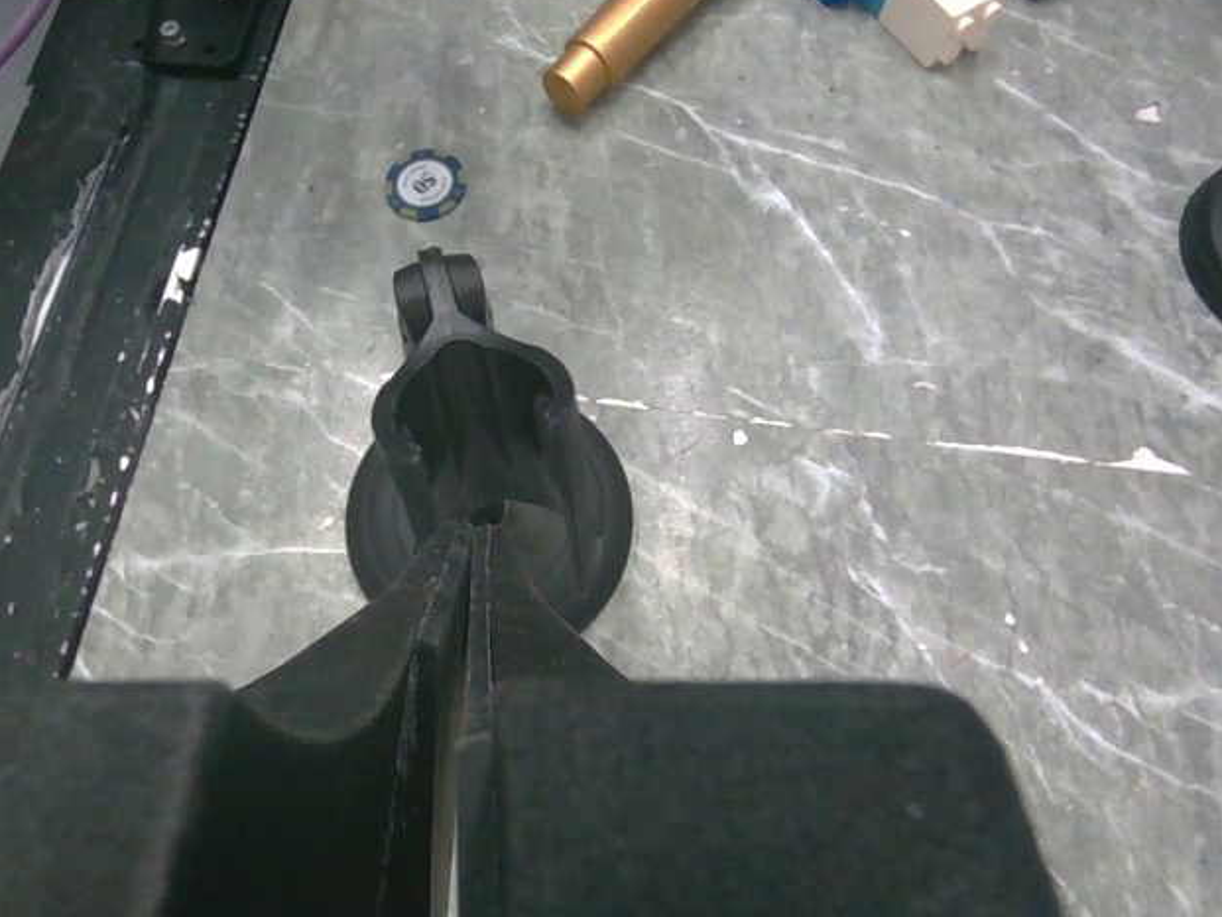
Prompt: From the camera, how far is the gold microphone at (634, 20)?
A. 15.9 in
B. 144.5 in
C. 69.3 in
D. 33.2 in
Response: A

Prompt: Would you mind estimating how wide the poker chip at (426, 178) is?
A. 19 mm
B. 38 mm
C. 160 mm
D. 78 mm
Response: B

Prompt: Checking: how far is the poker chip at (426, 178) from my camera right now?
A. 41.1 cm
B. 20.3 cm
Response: A

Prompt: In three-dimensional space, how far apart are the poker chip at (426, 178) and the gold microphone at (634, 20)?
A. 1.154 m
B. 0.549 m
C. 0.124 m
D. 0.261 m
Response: C

